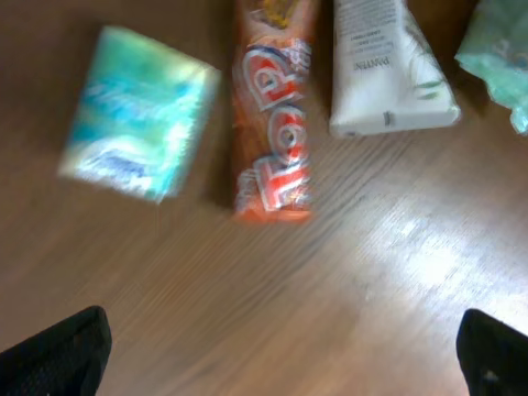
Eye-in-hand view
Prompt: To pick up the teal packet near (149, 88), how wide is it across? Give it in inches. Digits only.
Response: 2.7

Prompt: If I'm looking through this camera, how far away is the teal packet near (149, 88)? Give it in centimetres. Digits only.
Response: 18.5

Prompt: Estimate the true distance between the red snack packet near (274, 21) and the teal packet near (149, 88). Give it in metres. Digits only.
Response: 0.080

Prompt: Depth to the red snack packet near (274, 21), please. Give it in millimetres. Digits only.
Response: 203

